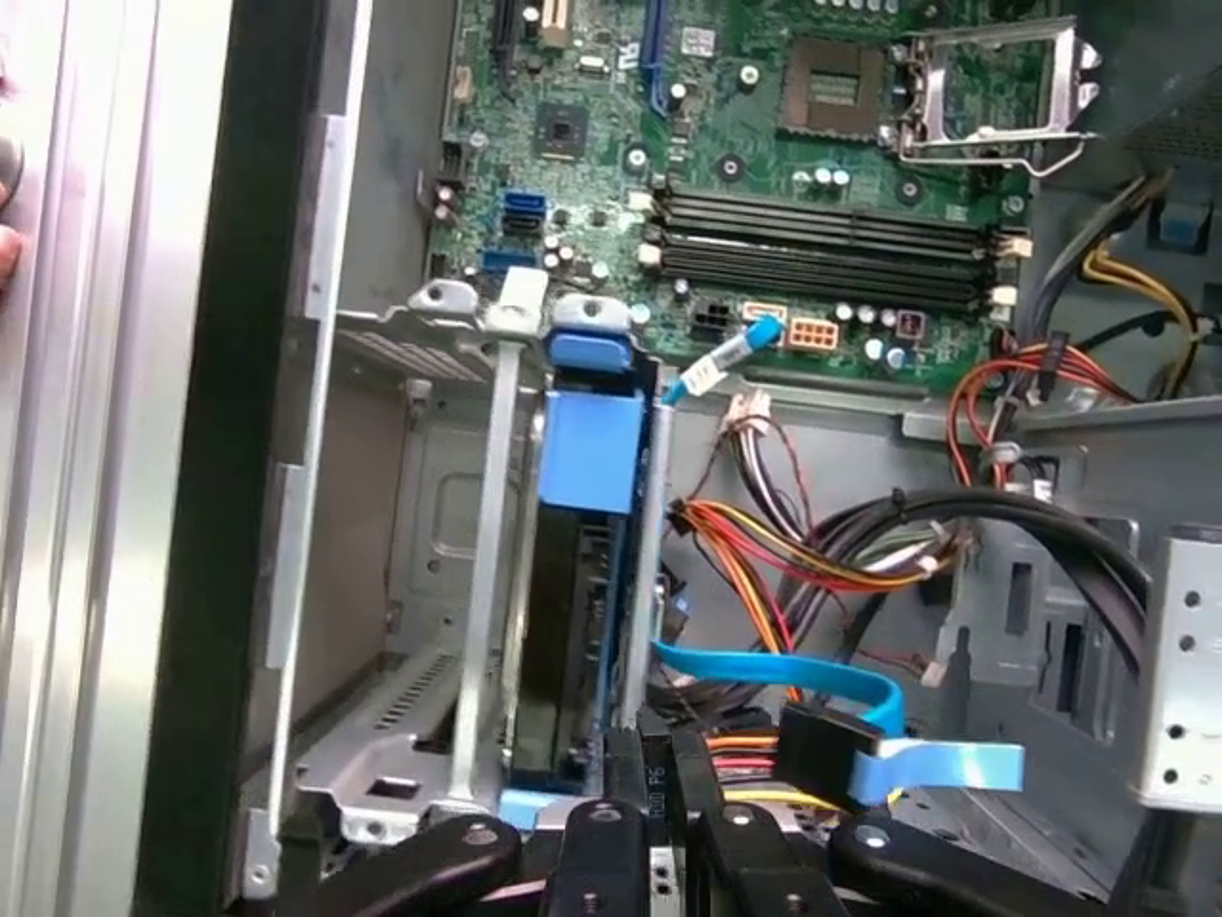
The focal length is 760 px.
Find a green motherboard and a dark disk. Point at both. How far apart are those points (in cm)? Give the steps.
Green motherboard: pixel (613, 109), depth ≈ 31.4 cm
Dark disk: pixel (732, 167), depth ≈ 31.3 cm
Difference across the image ≈ 5.5 cm
Depth difference = 31.4 - 31.3 = 0.1 cm
Distance = √(difference across the image² + depth difference²) = √(5.5² + 0.1²) = 5.5 cm
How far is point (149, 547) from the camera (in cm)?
33.2
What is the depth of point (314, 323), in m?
0.163
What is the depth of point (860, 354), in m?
0.312
